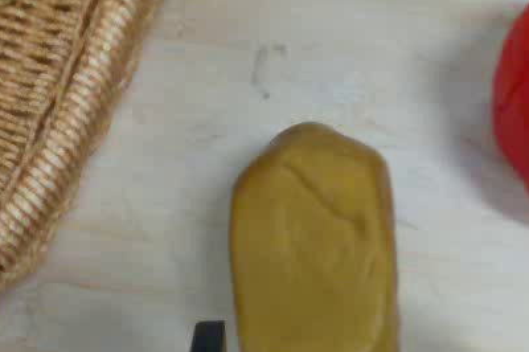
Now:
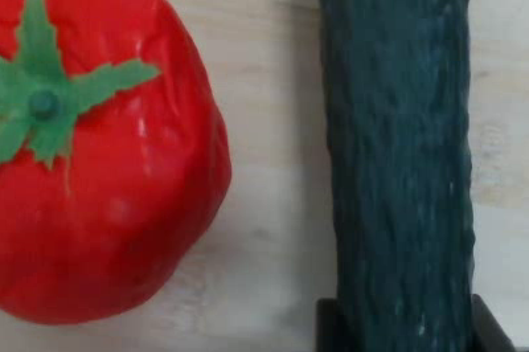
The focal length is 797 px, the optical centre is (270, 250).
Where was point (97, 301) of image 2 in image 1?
out of view
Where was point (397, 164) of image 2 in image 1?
out of view
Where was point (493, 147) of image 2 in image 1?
out of view
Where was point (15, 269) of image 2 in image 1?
out of view
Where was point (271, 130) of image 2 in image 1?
out of view
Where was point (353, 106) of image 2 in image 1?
out of view
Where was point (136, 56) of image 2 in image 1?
out of view
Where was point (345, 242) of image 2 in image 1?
out of view
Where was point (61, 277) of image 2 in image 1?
out of view
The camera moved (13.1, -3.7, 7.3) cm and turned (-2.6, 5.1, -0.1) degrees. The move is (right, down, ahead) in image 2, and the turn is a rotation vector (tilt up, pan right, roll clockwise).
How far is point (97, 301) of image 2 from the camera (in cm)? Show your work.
Match in image 1: out of view, so can't triangulate
Estimated depth ≈ 17.0 cm
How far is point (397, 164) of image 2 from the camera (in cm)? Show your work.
Match in image 1: out of view, so can't triangulate
Estimated depth ≈ 17.0 cm
